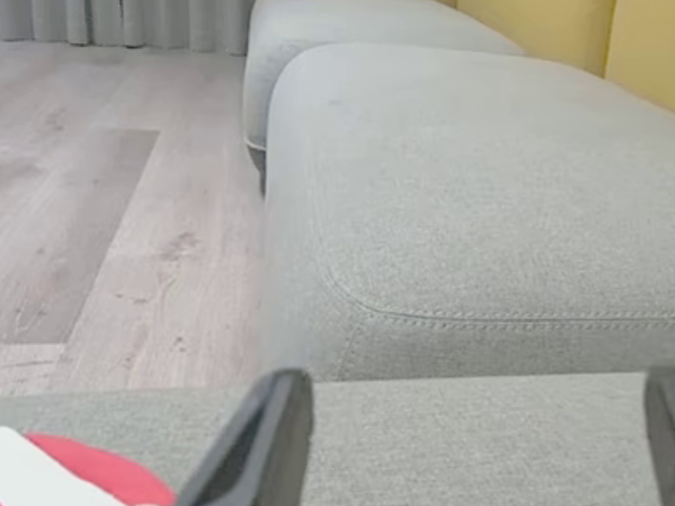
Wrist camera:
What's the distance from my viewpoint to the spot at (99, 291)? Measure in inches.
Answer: 52.6 inches
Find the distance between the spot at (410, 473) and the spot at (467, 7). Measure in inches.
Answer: 95.8 inches
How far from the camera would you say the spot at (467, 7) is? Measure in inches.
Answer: 100.6 inches
